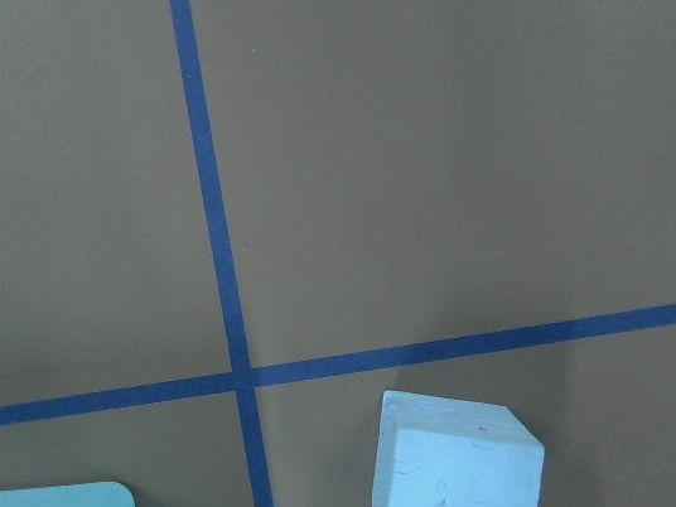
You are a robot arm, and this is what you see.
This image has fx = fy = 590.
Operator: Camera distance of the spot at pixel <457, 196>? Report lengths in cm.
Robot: Roughly 29.6 cm.
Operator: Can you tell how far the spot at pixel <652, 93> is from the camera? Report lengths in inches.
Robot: 11.6 in, roughly.
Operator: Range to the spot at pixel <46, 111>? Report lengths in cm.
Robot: It's roughly 29.4 cm from the lens.
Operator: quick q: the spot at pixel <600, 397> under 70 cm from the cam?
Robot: yes
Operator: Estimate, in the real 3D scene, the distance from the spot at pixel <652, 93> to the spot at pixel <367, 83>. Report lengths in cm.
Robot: It's about 14.0 cm.
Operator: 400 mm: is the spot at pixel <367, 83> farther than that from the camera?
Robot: no
